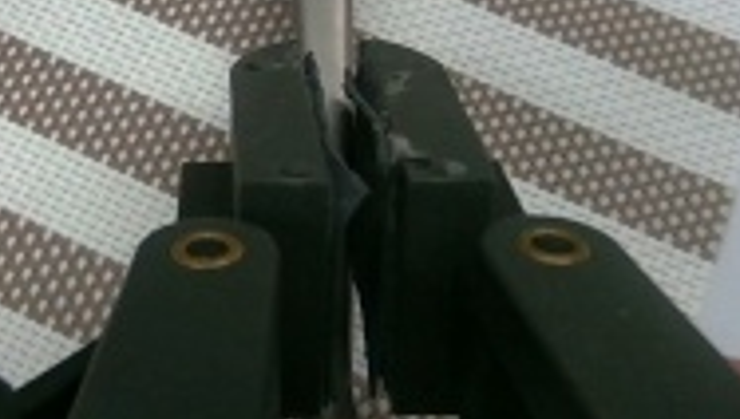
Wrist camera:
What is the true 3D distance from the surface at (421, 373) to the surface at (65, 298)?
Answer:
5.4 cm
What is the true 3D distance from the surface at (231, 13) to the surface at (563, 152)?
Answer:
5.2 cm
What is the true 3D distance from the surface at (65, 231) to the surface at (61, 258)?
Answer:
0.4 cm
Tell me the distance from the camera to the surface at (61, 258).
Answer:
11.1 cm
